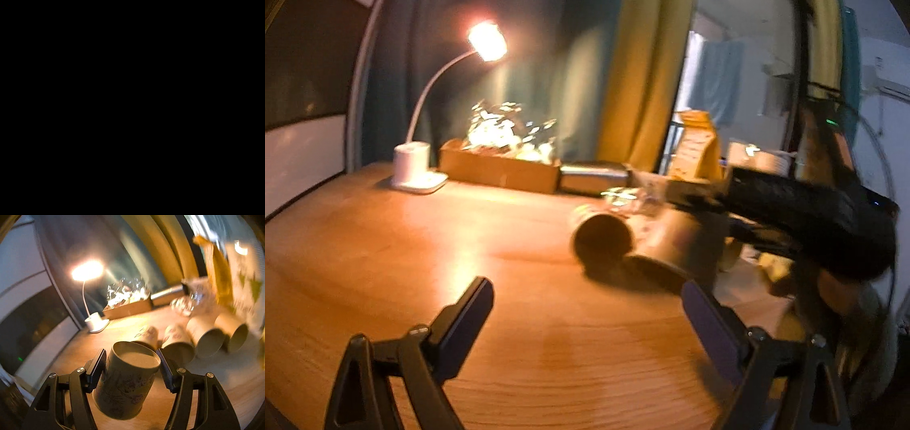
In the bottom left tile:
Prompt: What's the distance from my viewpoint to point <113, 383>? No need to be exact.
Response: About 81 mm.

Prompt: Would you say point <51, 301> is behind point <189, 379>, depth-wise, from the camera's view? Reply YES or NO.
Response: YES.

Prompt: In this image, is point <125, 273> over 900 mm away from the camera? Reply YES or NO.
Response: NO.

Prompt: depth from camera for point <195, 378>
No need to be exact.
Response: About 65 mm.

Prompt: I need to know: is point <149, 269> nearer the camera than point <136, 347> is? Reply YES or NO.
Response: NO.

